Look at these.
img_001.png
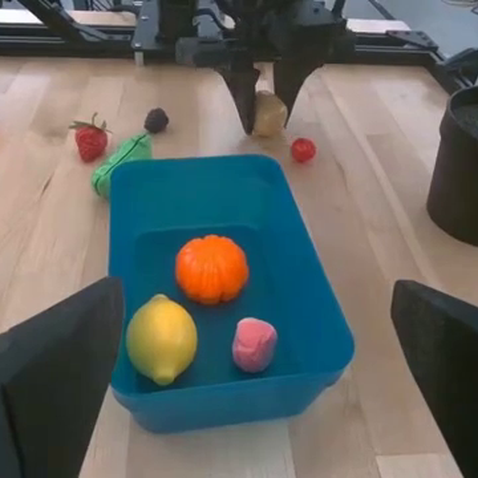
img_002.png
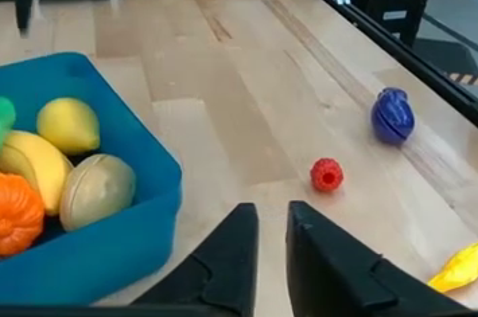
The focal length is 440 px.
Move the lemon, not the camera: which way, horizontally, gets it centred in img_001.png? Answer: Right
